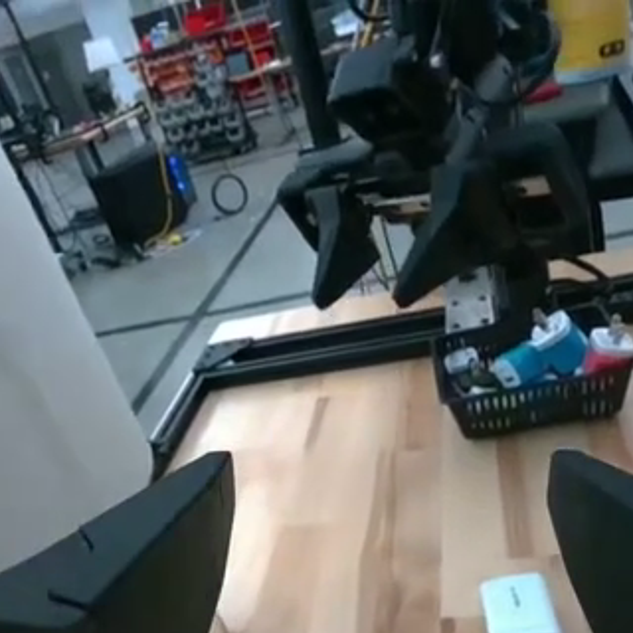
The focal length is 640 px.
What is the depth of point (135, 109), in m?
4.943
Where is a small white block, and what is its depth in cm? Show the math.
Location: (521, 622)
Edge pixels: (485, 629), (557, 616)
Size in the image = √((557 − 485)² + (629 − 616)²) = 73 px
Physical size ≈ 4.0 cm
Depth = focal length × physical size ÷ size in the image = 640 × 4.0 ÷ 73 = 35.1 cm
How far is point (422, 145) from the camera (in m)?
0.354
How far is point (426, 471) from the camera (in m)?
0.524
